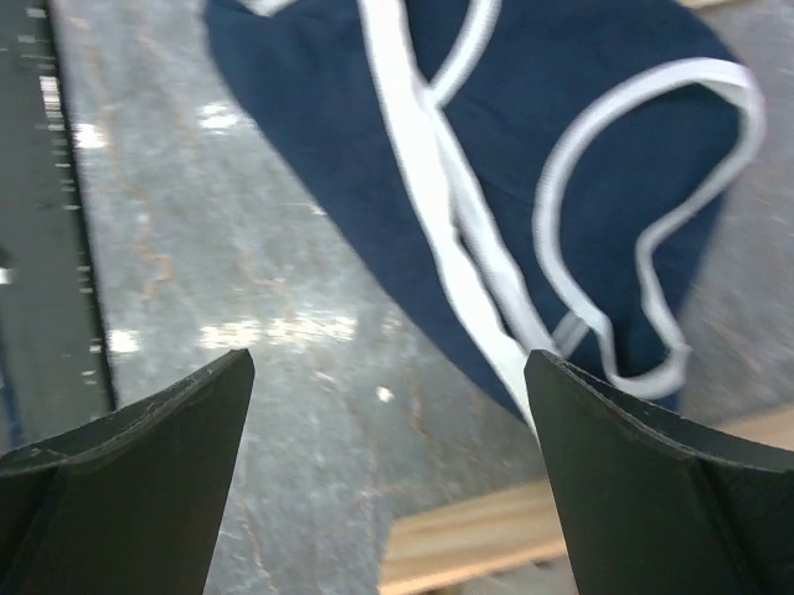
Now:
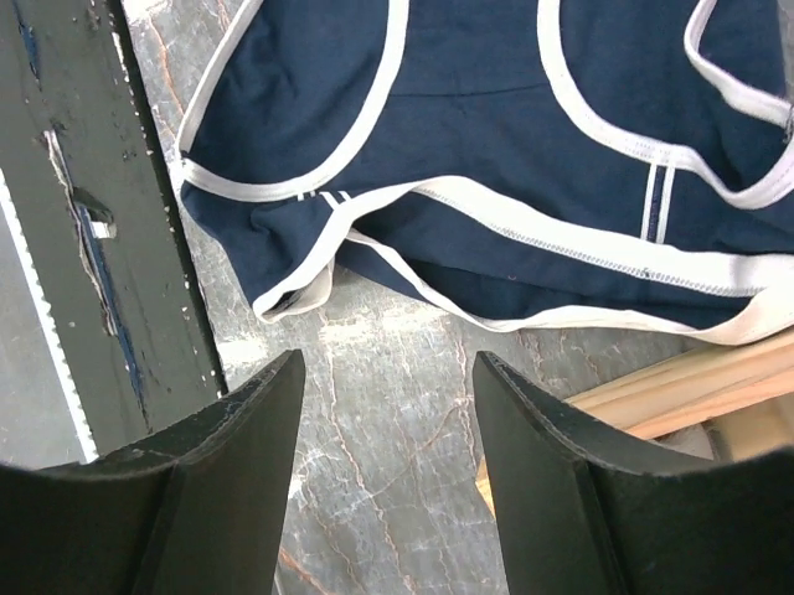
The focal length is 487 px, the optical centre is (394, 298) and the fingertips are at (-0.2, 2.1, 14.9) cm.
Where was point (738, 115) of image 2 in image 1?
[642, 317]
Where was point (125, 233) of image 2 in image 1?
[25, 276]
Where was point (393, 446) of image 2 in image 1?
[296, 530]
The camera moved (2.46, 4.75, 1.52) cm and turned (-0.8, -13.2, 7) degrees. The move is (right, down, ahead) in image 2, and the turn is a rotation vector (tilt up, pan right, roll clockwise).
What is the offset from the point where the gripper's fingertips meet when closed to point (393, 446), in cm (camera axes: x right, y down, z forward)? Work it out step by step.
Match in image 1: (296, 530)
Lens distortion: small
With the camera's turn undone = (296, 530) rotated by (0.8, 13.2, -7) degrees = (437, 522)
Parallax in y = 522 - 446 = 76 px
Pixels from centre = 522 - 298 = 224 px
Depth = (focal length × move down - pixels from centre × move ahead) / parallax = (487 × 4.75 - 224 × 1.52) / 76 = (2313.25 - 340.48) / 76 = 1972.77 / 76 = 26.0 cm
Right of the camera = (x - centre x) × depth / focal length = (393 - 394) × 26.0 / 487 = -0.1 cm
Down from the camera = (y - centre y) × depth / focal length = (446 - 298) × 26.0 / 487 = 7.9 cm
Offset = (right, down, depth) - fingertips = (-0.1, 7.9, 26.0) - (-0.2, 2.1, 14.9) = (0.1, 5.8, 11.1) cm
Between the fingers? no
